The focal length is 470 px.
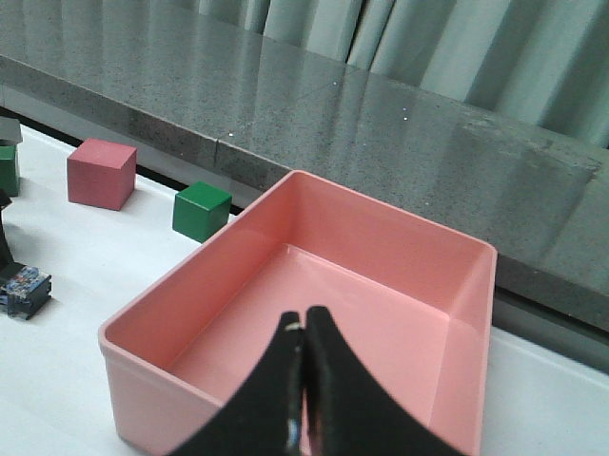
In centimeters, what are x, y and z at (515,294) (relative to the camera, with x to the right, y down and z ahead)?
(24.1, 8.8, 53.1)

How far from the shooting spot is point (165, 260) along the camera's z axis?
0.517 m

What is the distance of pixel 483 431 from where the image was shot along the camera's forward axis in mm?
422

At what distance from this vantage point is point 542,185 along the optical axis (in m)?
0.721

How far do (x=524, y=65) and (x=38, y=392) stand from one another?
1083 mm

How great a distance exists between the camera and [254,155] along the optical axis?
56.7 cm

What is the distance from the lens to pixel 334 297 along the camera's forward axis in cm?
51.8

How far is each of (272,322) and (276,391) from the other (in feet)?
1.289

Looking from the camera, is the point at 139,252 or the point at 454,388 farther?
the point at 139,252

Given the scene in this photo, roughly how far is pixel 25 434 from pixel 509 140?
0.867 meters

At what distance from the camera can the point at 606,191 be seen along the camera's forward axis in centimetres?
77.1

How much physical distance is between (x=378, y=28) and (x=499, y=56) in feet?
0.892

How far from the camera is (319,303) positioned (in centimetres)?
50.4

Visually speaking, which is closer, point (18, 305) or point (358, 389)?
point (358, 389)

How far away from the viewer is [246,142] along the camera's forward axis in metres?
0.592

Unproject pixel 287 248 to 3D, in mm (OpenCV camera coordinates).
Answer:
(-17, 39, 576)

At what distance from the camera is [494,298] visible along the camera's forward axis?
1.774 ft

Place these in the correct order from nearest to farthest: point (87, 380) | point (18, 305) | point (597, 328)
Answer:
1. point (87, 380)
2. point (18, 305)
3. point (597, 328)

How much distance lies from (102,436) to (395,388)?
9.71 inches

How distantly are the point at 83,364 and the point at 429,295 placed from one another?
362 millimetres

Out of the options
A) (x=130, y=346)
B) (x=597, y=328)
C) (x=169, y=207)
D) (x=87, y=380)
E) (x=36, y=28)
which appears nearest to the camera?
(x=130, y=346)

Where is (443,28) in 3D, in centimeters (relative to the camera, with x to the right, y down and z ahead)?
(32.5, -43.0, 107.7)
